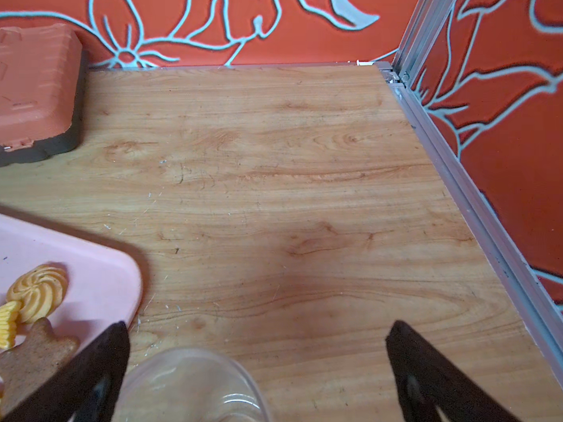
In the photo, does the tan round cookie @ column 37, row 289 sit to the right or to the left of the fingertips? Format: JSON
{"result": "left"}
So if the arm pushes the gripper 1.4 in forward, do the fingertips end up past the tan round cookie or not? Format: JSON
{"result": false}
